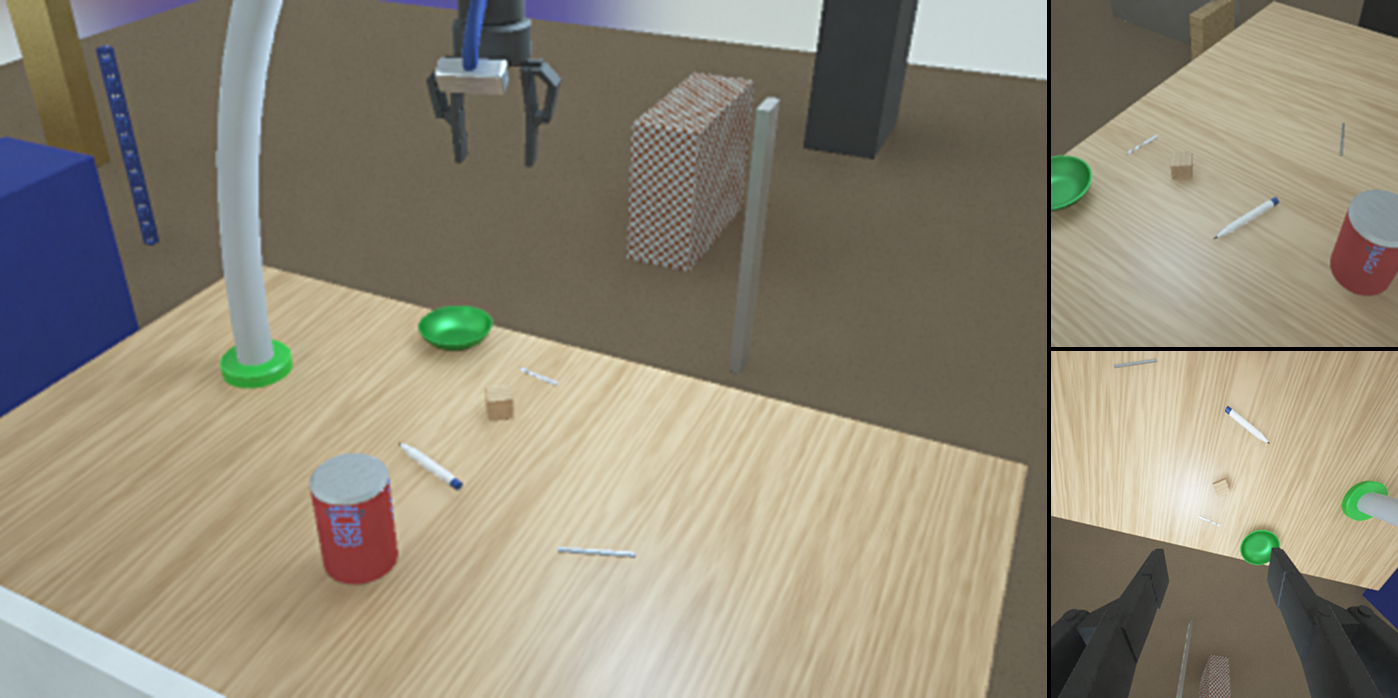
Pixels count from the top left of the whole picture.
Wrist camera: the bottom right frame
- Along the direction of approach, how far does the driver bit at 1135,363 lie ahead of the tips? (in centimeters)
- The driver bit at 1135,363: 32.7cm.
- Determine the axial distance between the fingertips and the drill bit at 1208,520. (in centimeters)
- 31.5cm.
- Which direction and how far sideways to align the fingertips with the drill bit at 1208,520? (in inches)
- From here, 0.8in to the left.
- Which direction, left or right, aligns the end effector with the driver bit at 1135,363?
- Left!
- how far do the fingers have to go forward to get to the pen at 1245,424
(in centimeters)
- Close to 31.5cm.
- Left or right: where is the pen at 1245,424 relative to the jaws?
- I'd say right.
